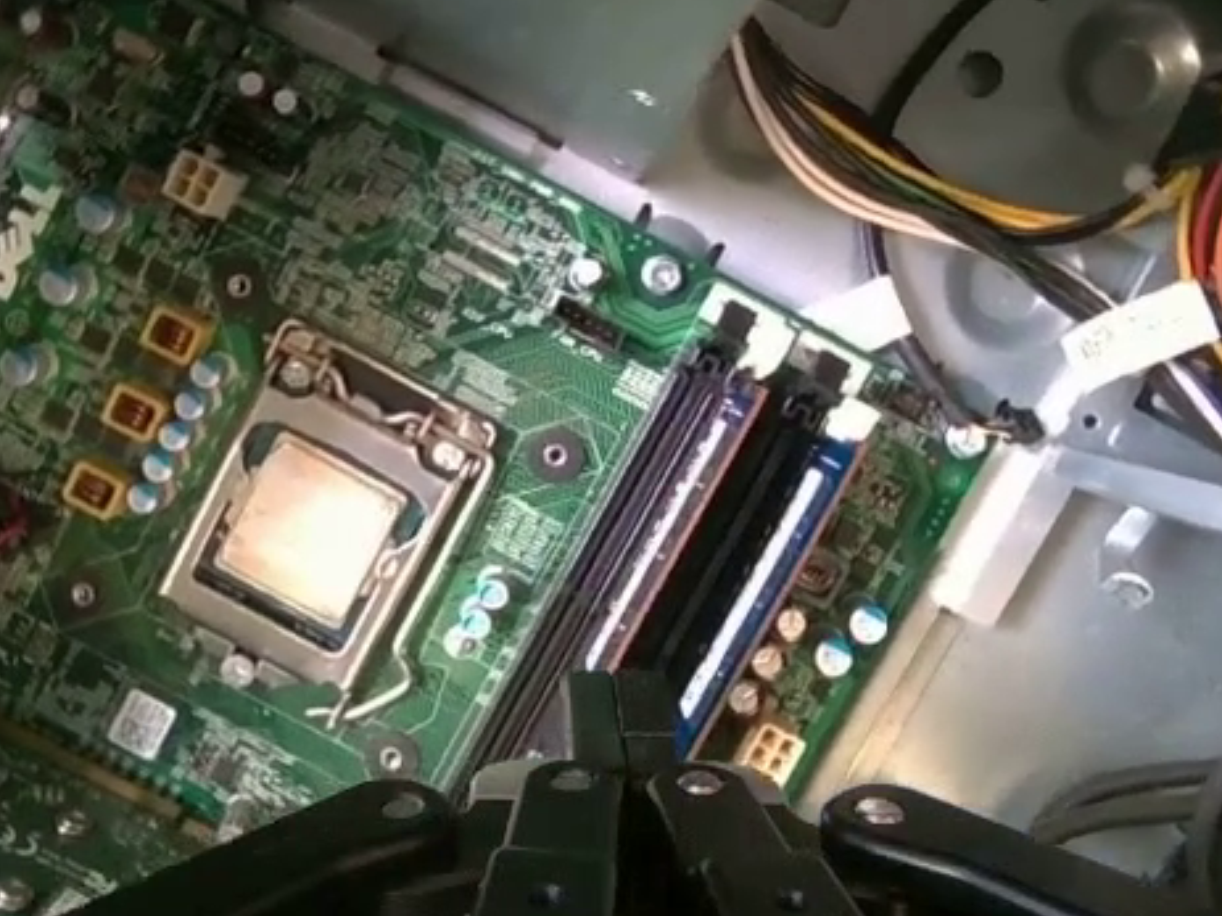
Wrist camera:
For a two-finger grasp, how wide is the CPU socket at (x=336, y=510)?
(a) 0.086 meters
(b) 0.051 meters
(b)

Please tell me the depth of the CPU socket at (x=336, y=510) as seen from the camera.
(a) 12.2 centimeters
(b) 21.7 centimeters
(b)

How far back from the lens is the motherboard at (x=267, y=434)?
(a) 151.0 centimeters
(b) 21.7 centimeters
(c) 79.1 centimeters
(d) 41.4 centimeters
(b)

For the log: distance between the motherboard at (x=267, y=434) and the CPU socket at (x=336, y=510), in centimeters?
2.1 centimeters.

